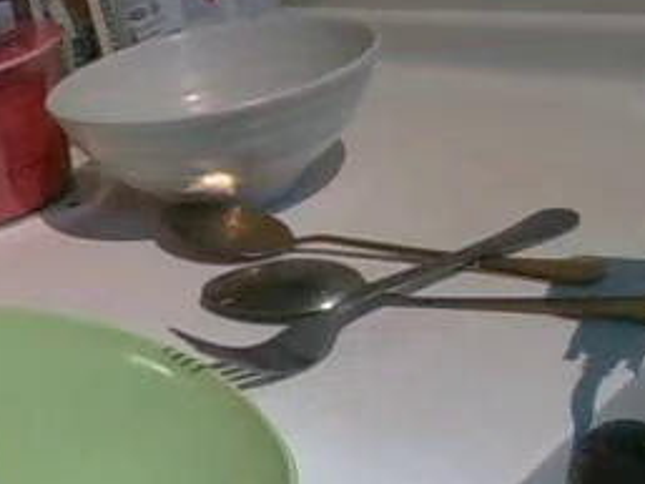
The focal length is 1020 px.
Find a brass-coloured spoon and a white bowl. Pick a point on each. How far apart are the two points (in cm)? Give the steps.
Brass-coloured spoon: pixel (227, 231), depth ~ 44.5 cm
White bowl: pixel (262, 104), depth ~ 41.4 cm
Gap in the image plane ~ 5.0 cm
Depth gap = 44.5 - 41.4 = 3.1 cm
Distance = sqrt(gap in the image plane**2 + depth gap**2) = sqrt(5.0**2 + 3.1**2) = 5.9 cm
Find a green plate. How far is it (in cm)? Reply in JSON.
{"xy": [144, 482], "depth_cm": 31.0}
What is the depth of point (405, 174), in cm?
48.6
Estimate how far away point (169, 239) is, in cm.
47.2
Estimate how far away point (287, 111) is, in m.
0.422
